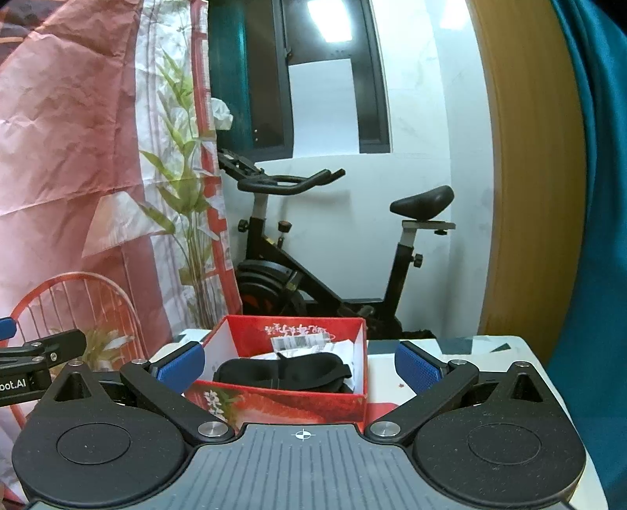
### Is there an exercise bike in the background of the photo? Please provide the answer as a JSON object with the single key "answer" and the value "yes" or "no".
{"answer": "yes"}

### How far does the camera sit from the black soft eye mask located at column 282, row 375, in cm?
46.4 centimetres

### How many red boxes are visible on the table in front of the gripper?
There is one red box on the table.

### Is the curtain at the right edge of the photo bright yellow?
No, the curtain at the right edge is teal blue.

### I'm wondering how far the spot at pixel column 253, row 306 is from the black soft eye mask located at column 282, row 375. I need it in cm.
79.4 centimetres

